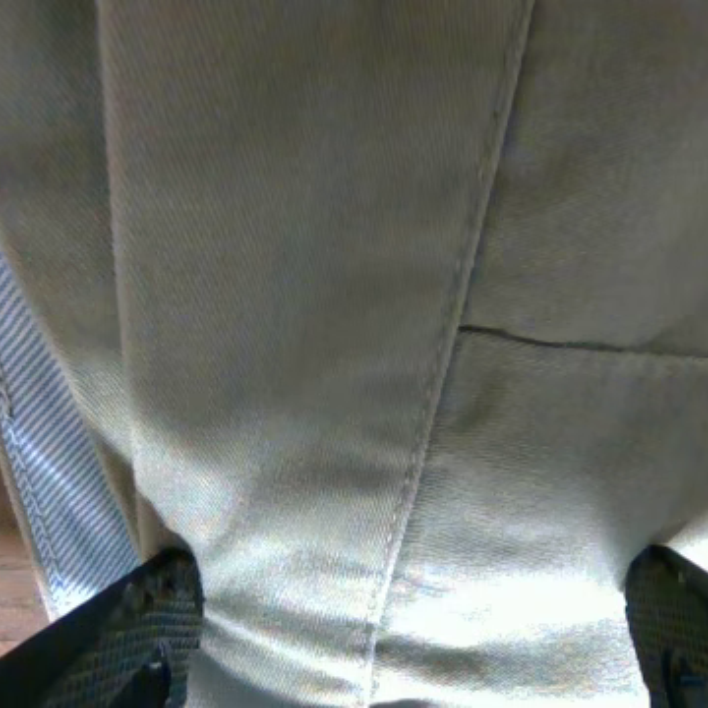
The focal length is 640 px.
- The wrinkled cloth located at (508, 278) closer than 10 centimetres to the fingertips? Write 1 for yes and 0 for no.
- 1
